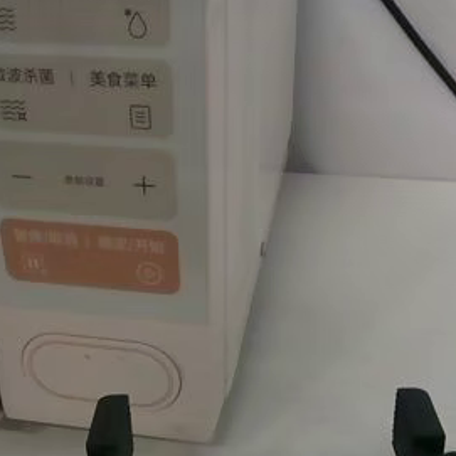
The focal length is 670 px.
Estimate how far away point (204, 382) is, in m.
0.23
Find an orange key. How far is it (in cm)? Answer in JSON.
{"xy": [90, 254], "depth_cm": 21.0}
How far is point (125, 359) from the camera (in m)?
0.23
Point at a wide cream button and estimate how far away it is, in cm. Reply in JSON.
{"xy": [106, 374], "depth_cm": 23.1}
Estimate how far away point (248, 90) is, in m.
0.23
